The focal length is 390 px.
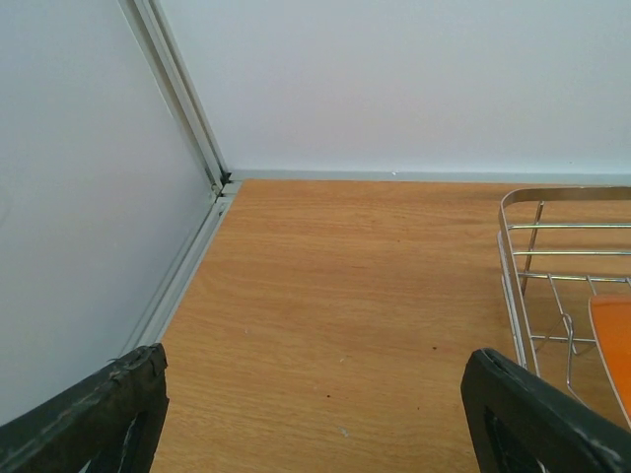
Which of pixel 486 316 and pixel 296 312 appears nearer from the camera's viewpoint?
pixel 486 316

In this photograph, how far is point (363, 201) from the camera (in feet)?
1.58

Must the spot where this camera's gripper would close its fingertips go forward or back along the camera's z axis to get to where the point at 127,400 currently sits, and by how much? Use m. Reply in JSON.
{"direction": "back", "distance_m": 0.019}

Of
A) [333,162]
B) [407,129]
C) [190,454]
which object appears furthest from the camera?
[333,162]

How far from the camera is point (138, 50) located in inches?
16.81

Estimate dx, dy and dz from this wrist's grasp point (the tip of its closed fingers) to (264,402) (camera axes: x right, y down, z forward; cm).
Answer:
(-4.2, 11.2, 23.6)

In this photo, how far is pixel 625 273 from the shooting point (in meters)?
0.36

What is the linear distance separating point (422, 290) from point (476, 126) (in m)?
0.21

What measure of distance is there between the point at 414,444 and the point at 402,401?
0.107ft

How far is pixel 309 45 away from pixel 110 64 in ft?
0.68

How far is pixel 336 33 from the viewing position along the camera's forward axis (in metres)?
0.41

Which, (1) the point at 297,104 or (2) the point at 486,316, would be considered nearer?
(2) the point at 486,316

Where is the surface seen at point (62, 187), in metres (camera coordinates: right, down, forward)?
(-0.227, -0.042, 0.348)

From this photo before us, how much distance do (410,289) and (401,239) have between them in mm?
67

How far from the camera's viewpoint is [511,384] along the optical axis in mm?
72

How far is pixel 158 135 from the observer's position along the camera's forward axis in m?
0.47

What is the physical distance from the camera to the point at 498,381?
77 millimetres

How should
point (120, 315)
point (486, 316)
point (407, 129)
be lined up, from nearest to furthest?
point (486, 316), point (120, 315), point (407, 129)

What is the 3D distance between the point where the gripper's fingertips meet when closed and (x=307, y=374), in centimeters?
26.3

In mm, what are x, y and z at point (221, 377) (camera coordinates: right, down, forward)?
(-84, 133, 353)

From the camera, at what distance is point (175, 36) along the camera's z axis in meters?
0.45

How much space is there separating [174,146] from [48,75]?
0.577 feet

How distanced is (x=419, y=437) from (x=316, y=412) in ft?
0.27

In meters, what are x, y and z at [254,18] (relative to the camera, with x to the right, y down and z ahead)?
(-0.062, -0.233, 0.413)

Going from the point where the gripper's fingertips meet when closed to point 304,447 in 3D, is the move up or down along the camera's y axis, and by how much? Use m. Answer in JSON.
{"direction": "down", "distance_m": 0.134}

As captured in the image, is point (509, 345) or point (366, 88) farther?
point (366, 88)

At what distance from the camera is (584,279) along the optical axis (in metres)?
0.36
